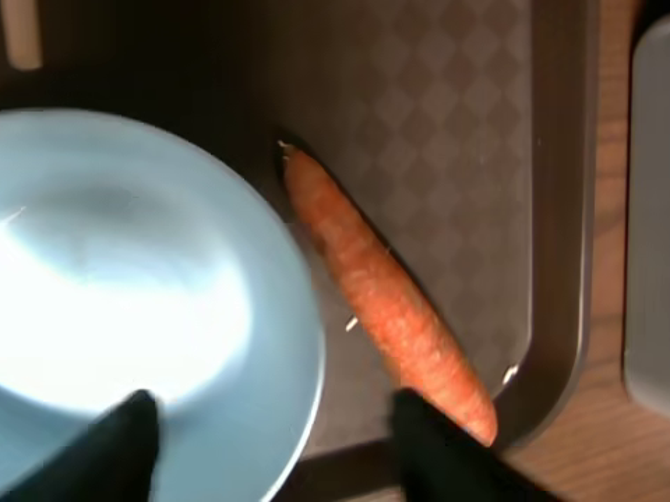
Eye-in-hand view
<question>How far would my fingertips travel in a straight line to get to the white bowl located at (71,292) in centimetres? Number only.</question>
<answer>7.6</answer>
<question>Please say if the carrot located at (385,314) is on the left or right of the tool.</question>
<answer>right</answer>
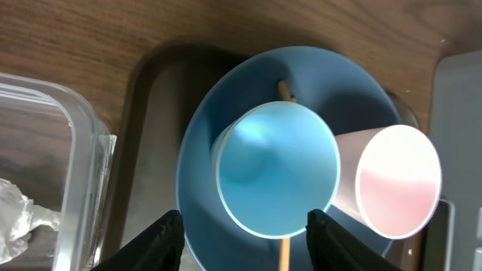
<question>How far would my fingertips travel in a straight line to get to the blue plate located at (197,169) in centimetres? Number only.</question>
<answer>10.3</answer>
<question>Please say if the pink cup located at (395,181) is on the left or right of the tool.</question>
<answer>right</answer>
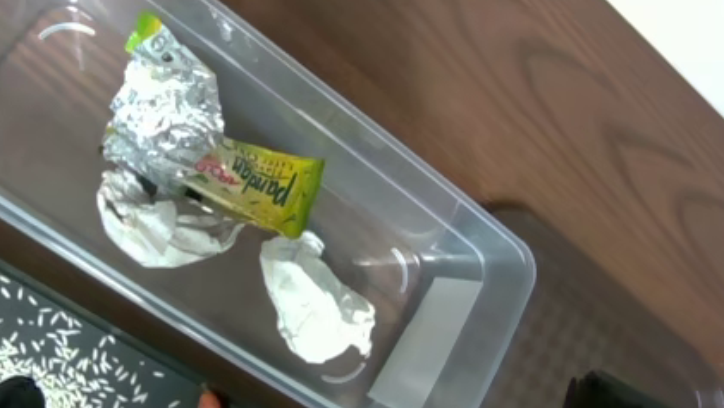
<question>How far would my fingertips travel in a straight line to get to the wrapper located at (257,183) in centimetres? Number only.</question>
<answer>23.2</answer>
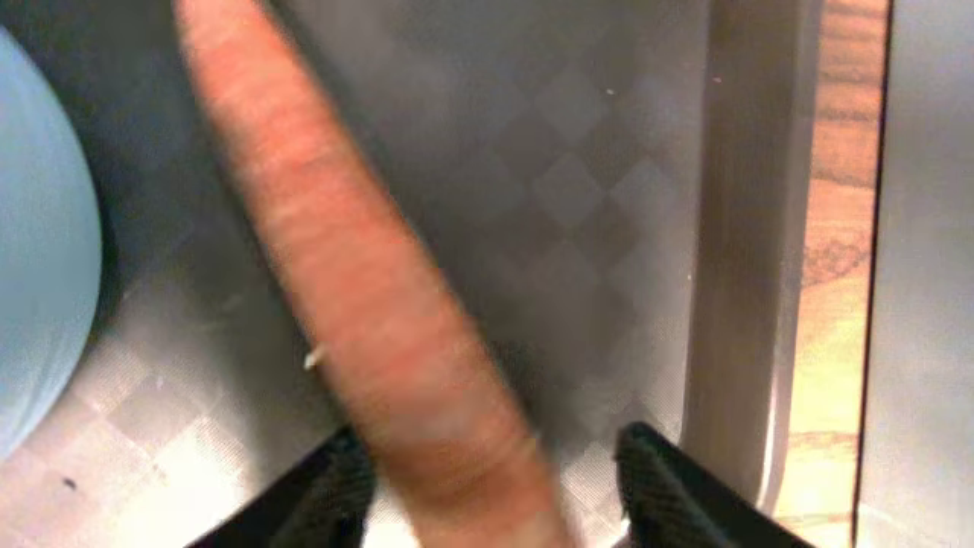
<question>How far would my fingertips travel in a straight line to get to the orange carrot located at (367,289) in centimetres? Number only.</question>
<answer>4.1</answer>
